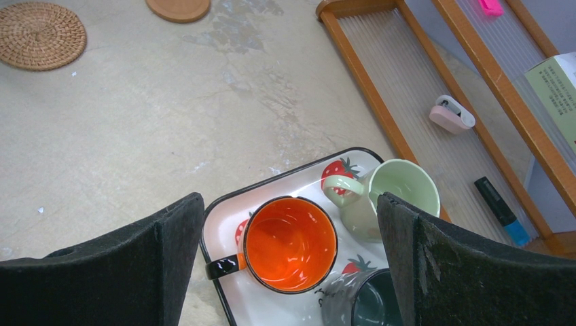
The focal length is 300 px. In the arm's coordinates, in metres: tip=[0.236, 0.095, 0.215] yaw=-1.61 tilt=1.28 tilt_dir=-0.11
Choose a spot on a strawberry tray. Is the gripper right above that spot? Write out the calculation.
Strawberry tray: at (223, 204)
Spot straight below the gripper: (246, 245)
Gap right in the picture ≈ -0.028 m
Gap up in the picture ≈ 0.045 m
Picture right, in the arm's axes = (cos(yaw), sin(yaw)) = (cos(-1.61), sin(-1.61)) = (-0.039, -0.999)
Picture up, in the arm's axes = (-sin(yaw), cos(yaw)) = (0.999, -0.039)
Move = gap right * picture right + gap up * picture up = -0.028 * (-0.039, -0.999) + 0.045 * (0.999, -0.039) = (0.046, 0.026) m
Goal = tip + move = (0.236, 0.095) + (0.046, 0.026) = (0.282, 0.121) m
Distance to move = sqrt(0.046^2 + 0.026^2) = 0.053 m
Lined up (within 0.02 m)? 0.053 >= 0.02, so no
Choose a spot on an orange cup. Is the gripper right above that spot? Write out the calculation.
Orange cup: at (291, 242)
Spot straight below the gripper: (246, 245)
Gap right in the picture ≈ 0.051 m
Gap up in the picture ≈ 0.004 m
Picture right, in the arm's axes = (cos(yaw), sin(yaw)) = (cos(-1.61), sin(-1.61)) = (-0.039, -0.999)
Picture up, in the arm's axes = (-sin(yaw), cos(yaw)) = (0.999, -0.039)
Move = gap right * picture right + gap up * picture up = 0.051 * (-0.039, -0.999) + 0.004 * (0.999, -0.039) = (0.002, -0.051) m
Goal = tip + move = (0.236, 0.095) + (0.002, -0.051) = (0.238, 0.044) m
Distance to move = sqrt(0.002^2 + (-0.051)^2) = 0.051 m
Lined up (within 0.02 m)? 0.051 >= 0.02, so no
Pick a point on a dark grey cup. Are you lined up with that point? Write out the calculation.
Dark grey cup: at (370, 298)
Spot straight below the gripper: (246, 245)
Gap right in the picture ≈ 0.152 m
Gap up in the picture ≈ -0.057 m
Picture right, in the arm's axes = (cos(yaw), sin(yaw)) = (cos(-1.61), sin(-1.61)) = (-0.039, -0.999)
Picture up, in the arm's axes = (-sin(yaw), cos(yaw)) = (0.999, -0.039)
Move = gap right * picture right + gap up * picture up = 0.152 * (-0.039, -0.999) + (-0.057) * (0.999, -0.039) = (-0.063, -0.150) m
Goal = tip + move = (0.236, 0.095) + (-0.063, -0.150) = (0.173, -0.055) m
Distance to move = sqrt((-0.063)^2 + (-0.150)^2) = 0.163 m
Lined up (within 0.02 m)? 0.163 >= 0.02, so no
